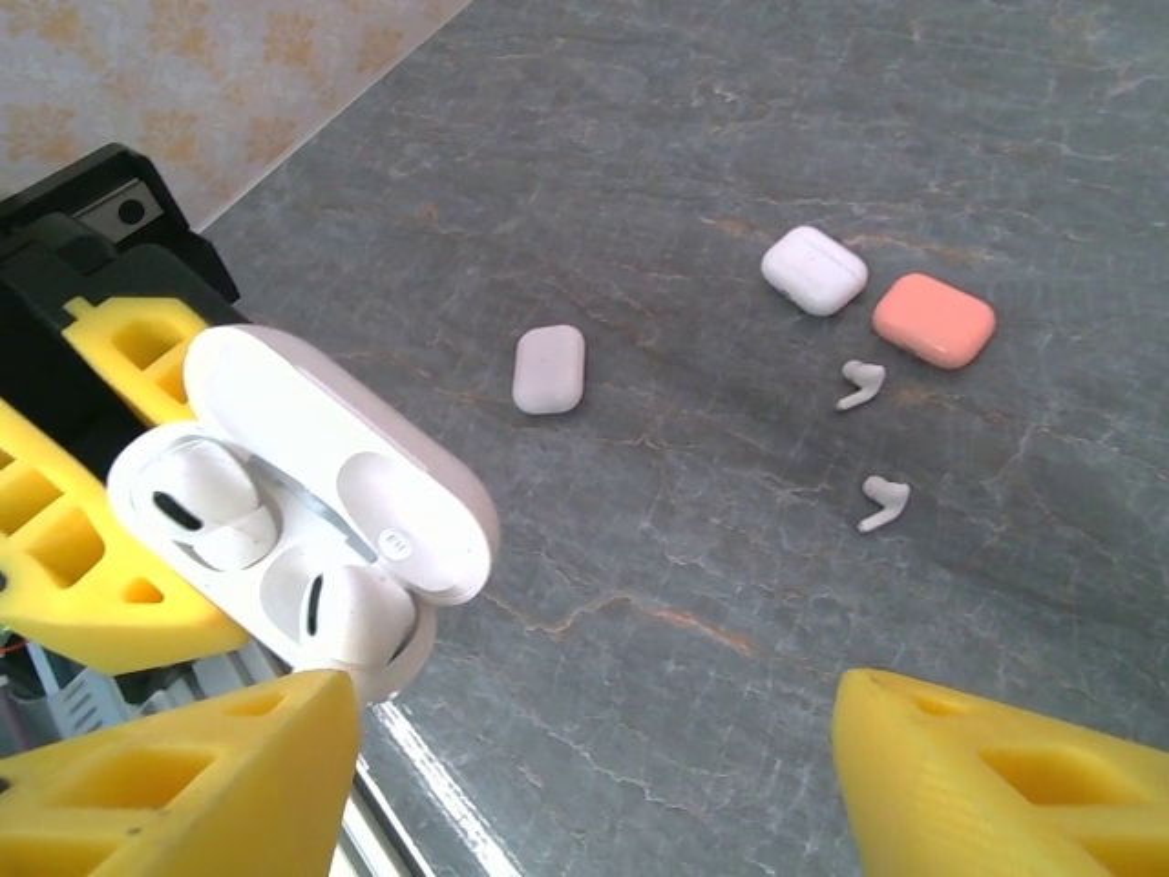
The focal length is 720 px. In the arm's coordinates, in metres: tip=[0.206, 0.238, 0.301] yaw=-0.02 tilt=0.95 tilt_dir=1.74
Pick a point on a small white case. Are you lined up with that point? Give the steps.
Small white case: pixel (813, 269)
Spot straight below the gripper: (747, 769)
Gap right in the picture ≈ 0.067 m
Gap up in the picture ≈ 0.269 m
Picture right, in the arm's axes = (cos(yaw), sin(yaw)) = (cos(-0.02), sin(-0.02)) = (1.000, -0.020)
Picture up, in the arm's axes = (-sin(yaw), cos(yaw)) = (0.020, 1.000)
Move = gap right × picture right + gap up × picture up = 0.067 × (1.000, -0.020) + 0.269 × (0.020, 1.000) = (0.072, 0.268) m
New position = tip + move = (0.206, 0.238) + (0.072, 0.268) = (0.278, 0.506) m
Distance to move = √(0.072² + 0.268²) = 0.278 m
Lined up (within 0.02 m)? 0.278 ≥ 0.02, so no
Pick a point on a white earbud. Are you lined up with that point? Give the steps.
White earbud: pixel (866, 375)
Spot straight below the gripper: (747, 769)
Gap right in the picture ≈ 0.086 m
Gap up in the picture ≈ 0.199 m
Picture right, in the arm's axes = (cos(yaw), sin(yaw)) = (cos(-0.02), sin(-0.02)) = (1.000, -0.020)
Picture up, in the arm's axes = (-sin(yaw), cos(yaw)) = (0.020, 1.000)
Move = gap right × picture right + gap up × picture up = 0.086 × (1.000, -0.020) + 0.199 × (0.020, 1.000) = (0.090, 0.197) m
New position = tip + move = (0.206, 0.238) + (0.090, 0.197) = (0.296, 0.435) m
Distance to move = √(0.090² + 0.197²) = 0.217 m
Lined up (within 0.02 m)? 0.217 ≥ 0.02, so no
